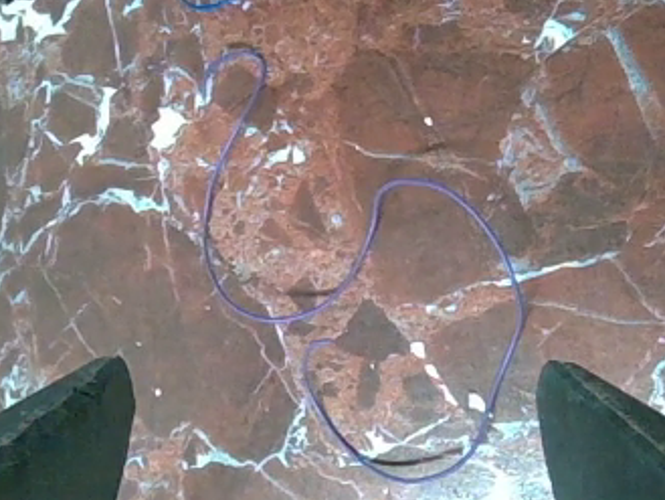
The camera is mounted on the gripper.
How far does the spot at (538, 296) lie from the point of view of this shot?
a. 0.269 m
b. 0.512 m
a. 0.269 m

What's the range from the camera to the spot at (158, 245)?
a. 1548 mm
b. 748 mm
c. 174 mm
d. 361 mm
d. 361 mm

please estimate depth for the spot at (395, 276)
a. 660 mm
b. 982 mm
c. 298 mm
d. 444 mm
c. 298 mm

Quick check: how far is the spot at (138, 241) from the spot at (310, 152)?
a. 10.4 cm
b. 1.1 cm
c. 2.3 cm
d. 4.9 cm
a. 10.4 cm

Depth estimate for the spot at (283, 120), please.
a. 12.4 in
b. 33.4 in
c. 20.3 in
a. 12.4 in

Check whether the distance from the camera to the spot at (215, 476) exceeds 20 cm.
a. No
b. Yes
b. Yes

